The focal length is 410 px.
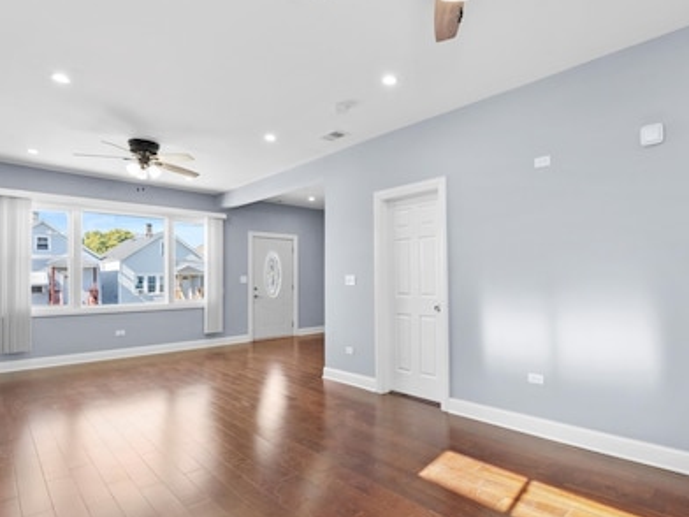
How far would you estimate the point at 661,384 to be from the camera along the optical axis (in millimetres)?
2436

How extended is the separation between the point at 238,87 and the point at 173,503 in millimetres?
3093

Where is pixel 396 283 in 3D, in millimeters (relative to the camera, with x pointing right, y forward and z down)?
(620, 4542, 298)

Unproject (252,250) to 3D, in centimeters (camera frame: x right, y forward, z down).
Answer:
(-176, 861, -12)

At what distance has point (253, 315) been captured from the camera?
8.57 metres

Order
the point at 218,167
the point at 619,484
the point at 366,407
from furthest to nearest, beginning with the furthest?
1. the point at 218,167
2. the point at 366,407
3. the point at 619,484

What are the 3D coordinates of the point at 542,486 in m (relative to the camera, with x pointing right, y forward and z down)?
(1.22, 2.29, 1.39)

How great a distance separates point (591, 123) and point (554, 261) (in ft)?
3.43

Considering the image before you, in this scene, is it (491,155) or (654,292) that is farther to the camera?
(491,155)

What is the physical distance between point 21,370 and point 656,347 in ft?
25.0

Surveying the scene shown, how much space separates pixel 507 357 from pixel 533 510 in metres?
1.43

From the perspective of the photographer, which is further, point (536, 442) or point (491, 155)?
point (491, 155)

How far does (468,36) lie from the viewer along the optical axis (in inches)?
108

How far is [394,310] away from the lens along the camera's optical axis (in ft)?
14.9

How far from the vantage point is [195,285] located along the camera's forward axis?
8106mm

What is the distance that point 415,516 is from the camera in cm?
208

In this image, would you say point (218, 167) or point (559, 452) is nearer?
point (559, 452)

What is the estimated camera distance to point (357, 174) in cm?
495

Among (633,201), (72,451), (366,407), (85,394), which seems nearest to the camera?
(633,201)

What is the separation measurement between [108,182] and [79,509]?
5.82 meters

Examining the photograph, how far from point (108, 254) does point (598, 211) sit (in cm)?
714

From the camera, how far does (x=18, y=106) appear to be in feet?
14.0

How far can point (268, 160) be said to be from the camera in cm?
587
